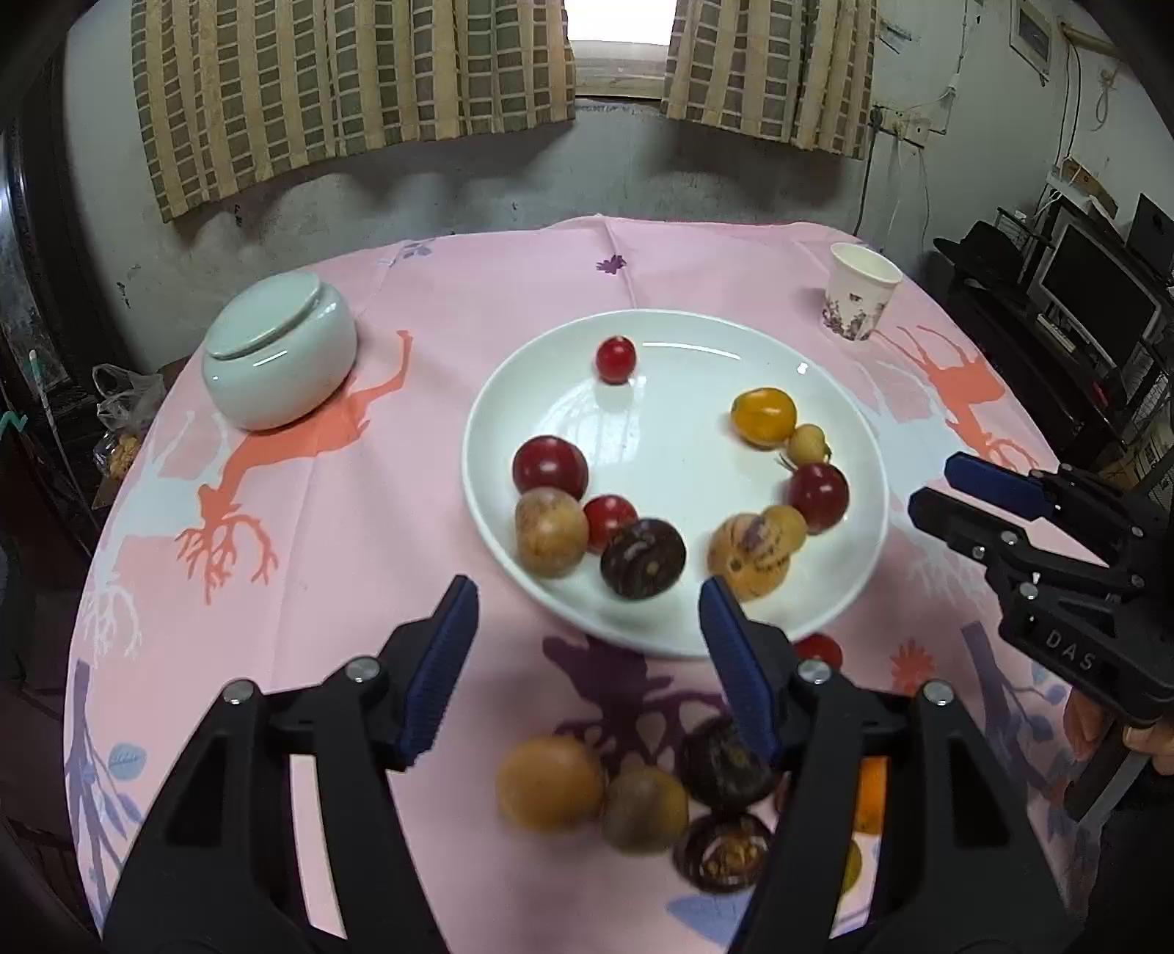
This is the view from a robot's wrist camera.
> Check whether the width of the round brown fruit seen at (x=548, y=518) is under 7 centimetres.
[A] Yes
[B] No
A
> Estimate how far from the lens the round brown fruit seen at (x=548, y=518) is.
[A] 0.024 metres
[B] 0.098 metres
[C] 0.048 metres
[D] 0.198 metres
D
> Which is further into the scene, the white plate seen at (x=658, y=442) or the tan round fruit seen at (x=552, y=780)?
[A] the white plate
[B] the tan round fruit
A
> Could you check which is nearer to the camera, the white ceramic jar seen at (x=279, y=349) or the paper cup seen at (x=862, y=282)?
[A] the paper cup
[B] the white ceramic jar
B
